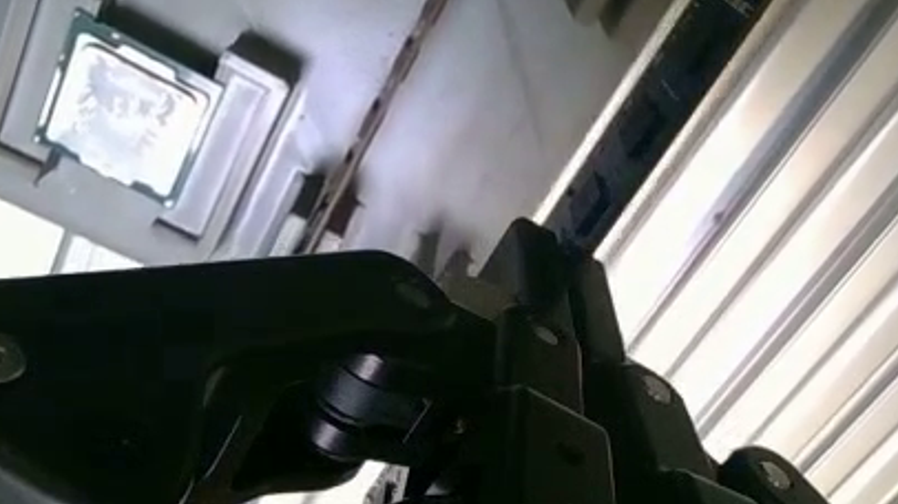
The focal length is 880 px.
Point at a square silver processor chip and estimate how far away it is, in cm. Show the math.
Location: (124, 111)
Edges: (56, 78), (201, 140)
Apparent size = sqrt((201 - 56)^2 + (140 - 78)^2) = 158 px
Real size ≈ 3.7 cm
Distance from the camera = focal length * real size / apparent size = 880 * 3.7 / 158 = 20.6 cm
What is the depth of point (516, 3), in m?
0.215
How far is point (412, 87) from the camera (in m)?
0.225
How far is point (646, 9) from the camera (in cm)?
21.6
